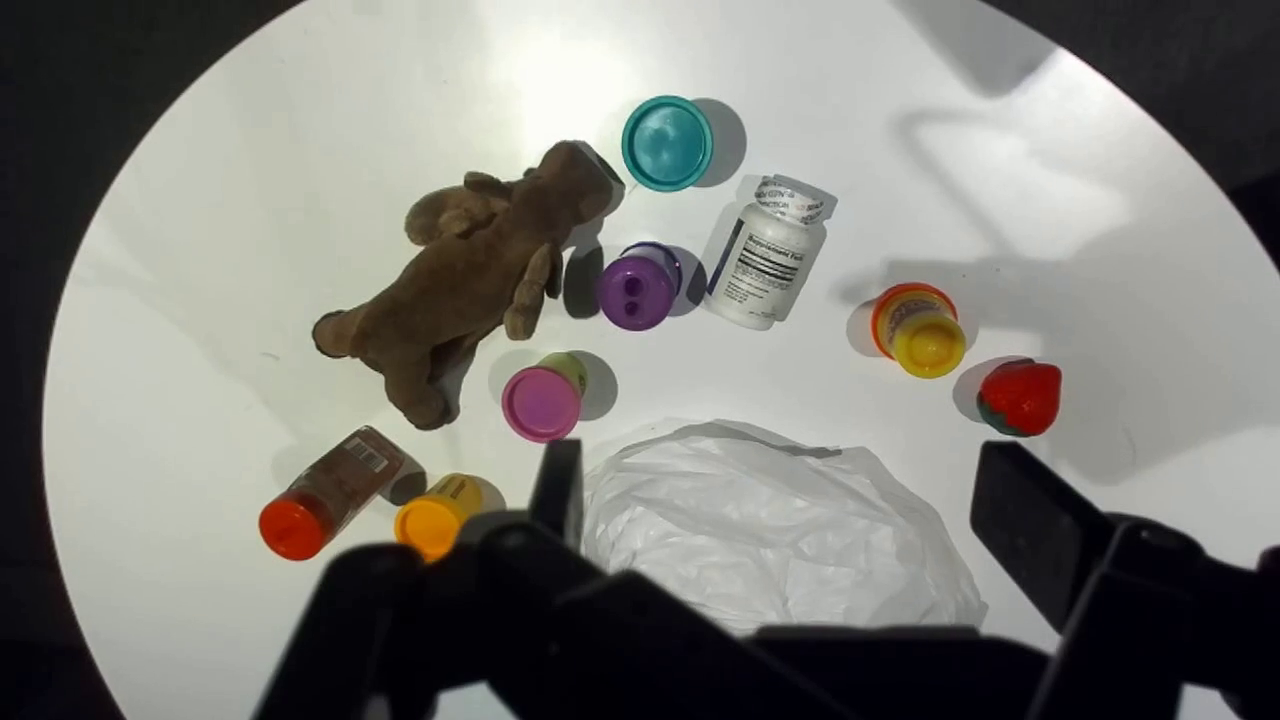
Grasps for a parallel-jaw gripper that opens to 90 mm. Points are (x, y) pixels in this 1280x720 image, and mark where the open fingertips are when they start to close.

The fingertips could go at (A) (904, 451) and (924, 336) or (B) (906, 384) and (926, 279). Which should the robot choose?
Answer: B

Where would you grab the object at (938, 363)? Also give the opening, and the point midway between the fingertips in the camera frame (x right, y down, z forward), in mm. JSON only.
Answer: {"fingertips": [[867, 377], [980, 285]], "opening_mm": 81, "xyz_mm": [162, -18, 427]}

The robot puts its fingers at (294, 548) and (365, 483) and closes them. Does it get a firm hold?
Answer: Yes

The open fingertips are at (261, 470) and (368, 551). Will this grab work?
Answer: Yes

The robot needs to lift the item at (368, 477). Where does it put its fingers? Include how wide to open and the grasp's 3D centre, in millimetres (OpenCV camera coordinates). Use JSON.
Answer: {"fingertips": [[281, 470], [352, 541]], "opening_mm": 65, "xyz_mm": [-215, 94, 484]}

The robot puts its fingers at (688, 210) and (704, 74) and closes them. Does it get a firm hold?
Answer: Yes

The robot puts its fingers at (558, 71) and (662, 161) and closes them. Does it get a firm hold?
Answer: No

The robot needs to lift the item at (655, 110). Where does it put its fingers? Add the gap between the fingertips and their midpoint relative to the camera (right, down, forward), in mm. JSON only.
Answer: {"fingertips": [[656, 79], [691, 203]], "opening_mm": 72, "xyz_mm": [18, -129, 426]}

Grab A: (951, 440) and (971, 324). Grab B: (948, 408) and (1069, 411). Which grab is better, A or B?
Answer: B

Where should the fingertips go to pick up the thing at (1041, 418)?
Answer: [[964, 420], [1065, 349]]

